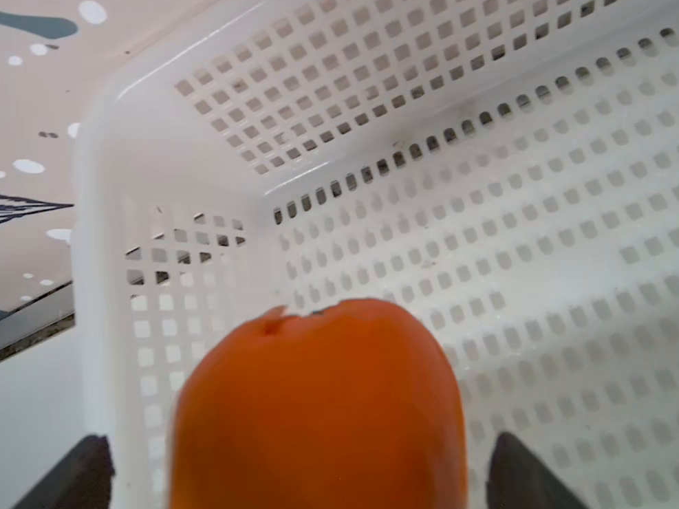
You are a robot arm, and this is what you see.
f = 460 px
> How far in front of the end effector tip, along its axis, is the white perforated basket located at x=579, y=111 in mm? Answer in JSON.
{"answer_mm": 153}
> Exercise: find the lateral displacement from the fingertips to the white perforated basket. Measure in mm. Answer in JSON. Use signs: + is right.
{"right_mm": 133}
